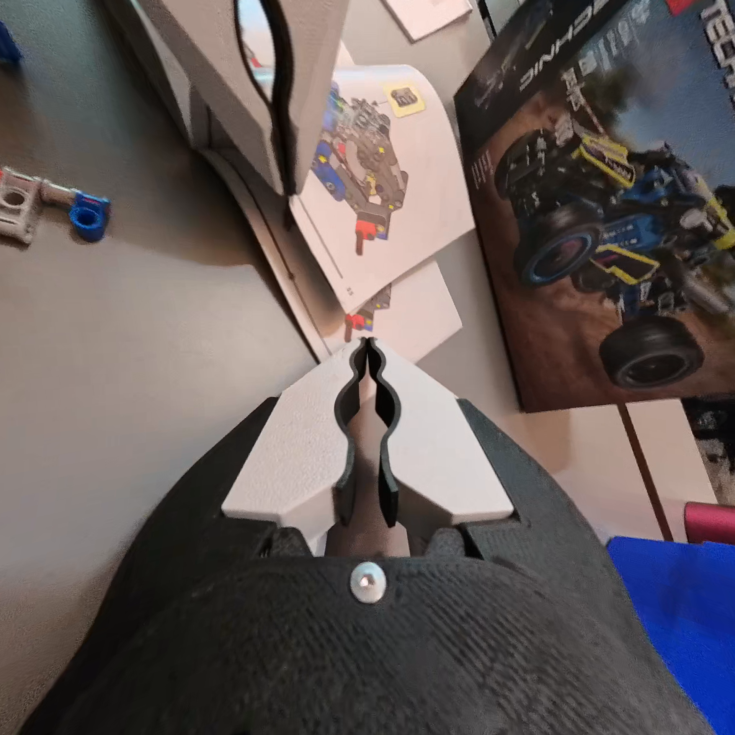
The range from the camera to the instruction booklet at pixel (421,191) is 16 centimetres.
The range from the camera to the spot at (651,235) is 15 centimetres.
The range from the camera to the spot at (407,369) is 11 centimetres.
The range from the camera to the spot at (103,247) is 11 centimetres.
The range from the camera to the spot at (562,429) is 24 centimetres.
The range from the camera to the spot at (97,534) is 9 centimetres.
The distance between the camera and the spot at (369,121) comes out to 14 centimetres.
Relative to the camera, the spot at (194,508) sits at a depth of 6 centimetres.
